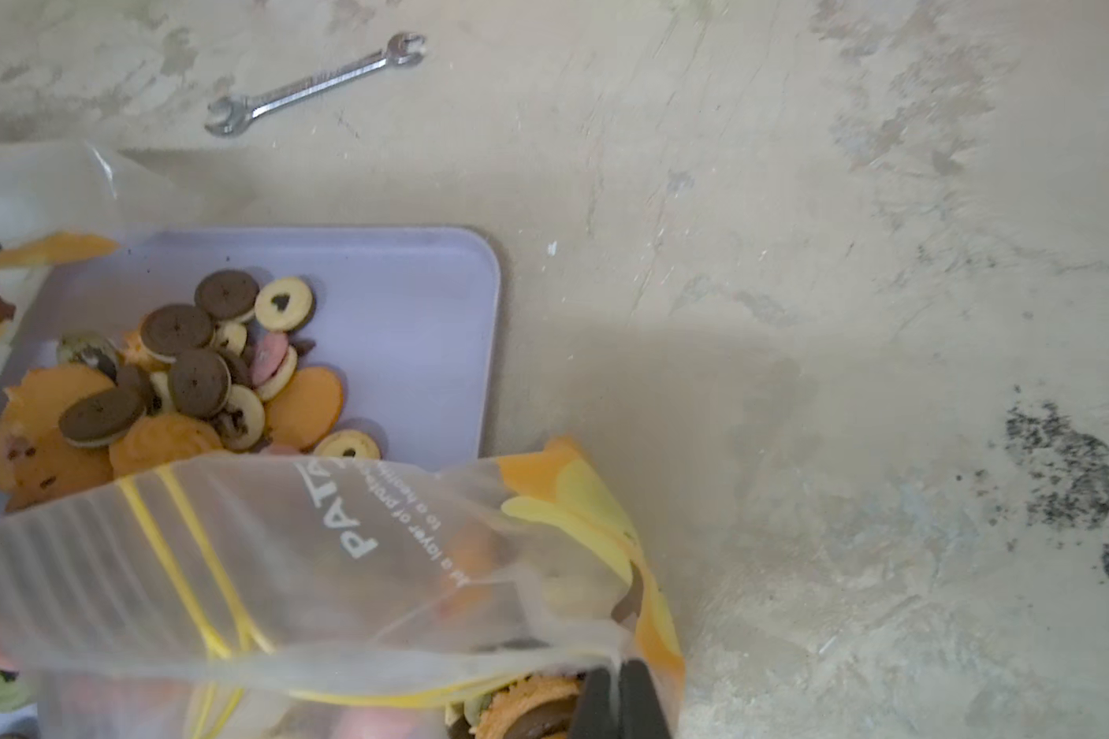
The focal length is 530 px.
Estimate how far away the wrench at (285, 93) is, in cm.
35.4
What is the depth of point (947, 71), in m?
0.337
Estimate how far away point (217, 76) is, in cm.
37.5
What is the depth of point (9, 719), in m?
0.235
